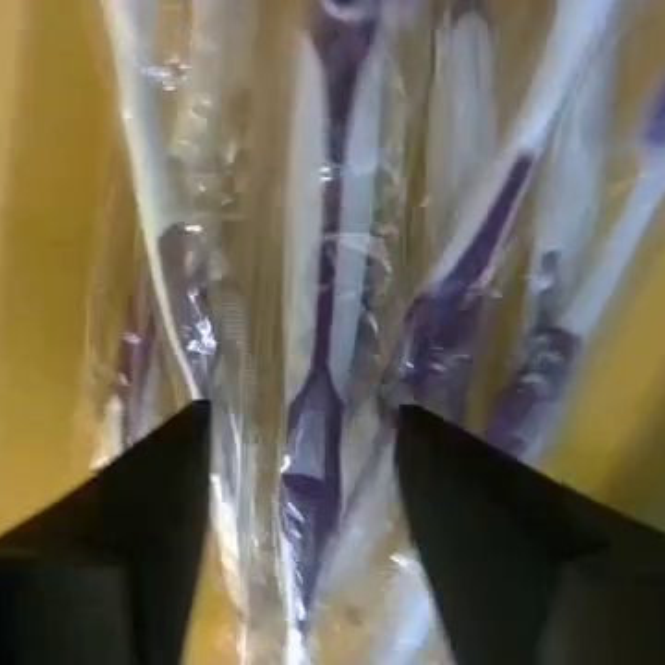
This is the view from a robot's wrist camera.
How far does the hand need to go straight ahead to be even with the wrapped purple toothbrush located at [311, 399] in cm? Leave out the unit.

1.3

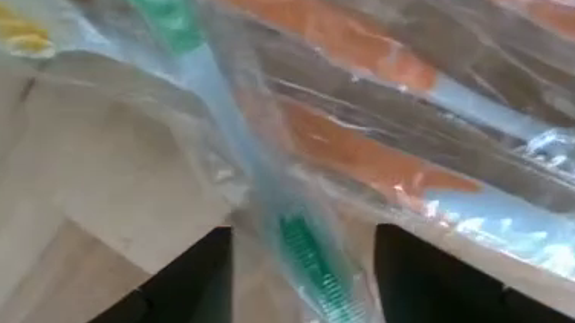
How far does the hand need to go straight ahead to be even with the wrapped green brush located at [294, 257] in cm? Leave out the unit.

1.4

